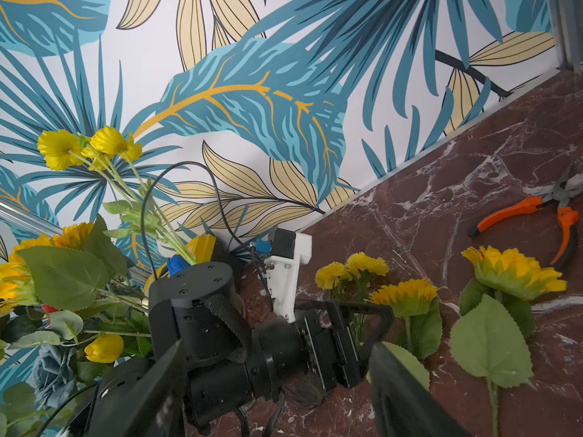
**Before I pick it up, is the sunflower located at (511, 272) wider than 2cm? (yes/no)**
yes

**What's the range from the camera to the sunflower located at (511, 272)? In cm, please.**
27.6

